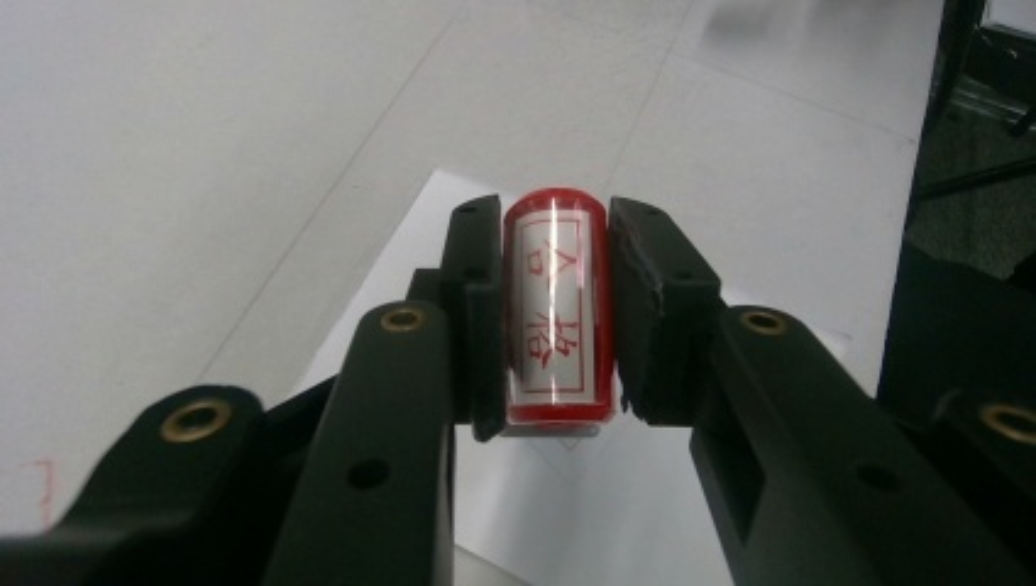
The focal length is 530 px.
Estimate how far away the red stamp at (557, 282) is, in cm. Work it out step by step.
Actual size ≈ 4.7 cm
Endpoints: (556, 189), (560, 425)
Size in the image = sqrt((560 - 556)^2 + (425 - 189)^2) = 236 px
Depth = focal length * actual size / size in the image = 530 * 4.7 / 236 = 10.6 cm
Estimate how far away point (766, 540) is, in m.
0.06
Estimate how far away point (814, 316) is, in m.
0.18
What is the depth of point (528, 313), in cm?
10.2
